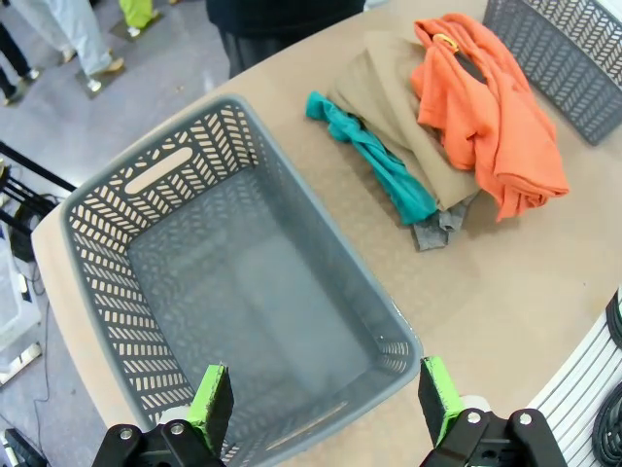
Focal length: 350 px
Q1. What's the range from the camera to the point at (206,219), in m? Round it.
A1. 0.41 m

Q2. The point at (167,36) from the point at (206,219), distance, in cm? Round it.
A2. 190 cm

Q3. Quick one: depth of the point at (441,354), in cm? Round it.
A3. 36 cm

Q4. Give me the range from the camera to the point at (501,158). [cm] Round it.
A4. 28 cm

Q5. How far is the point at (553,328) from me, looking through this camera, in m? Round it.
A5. 0.36 m

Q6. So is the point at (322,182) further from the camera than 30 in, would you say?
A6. no

